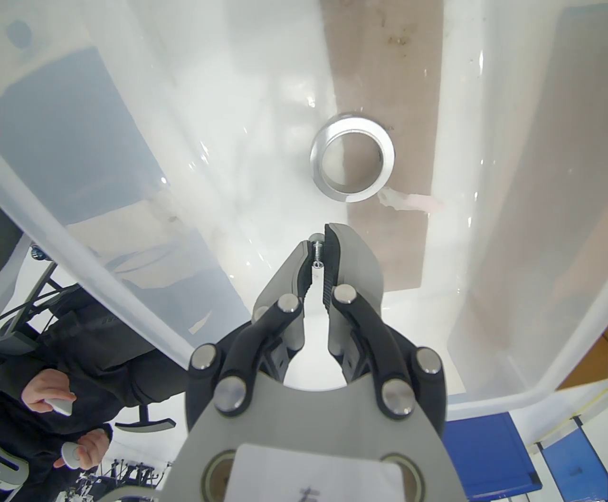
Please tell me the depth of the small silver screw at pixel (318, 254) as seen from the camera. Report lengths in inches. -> 4.9 in.
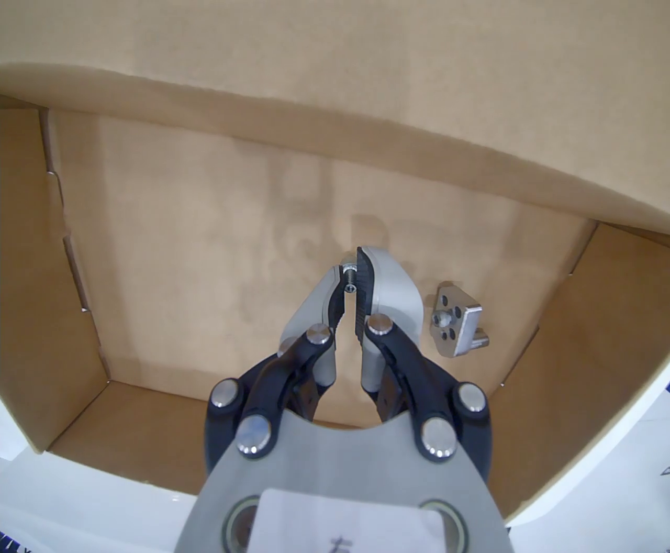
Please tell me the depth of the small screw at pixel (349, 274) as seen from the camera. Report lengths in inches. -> 4.9 in.
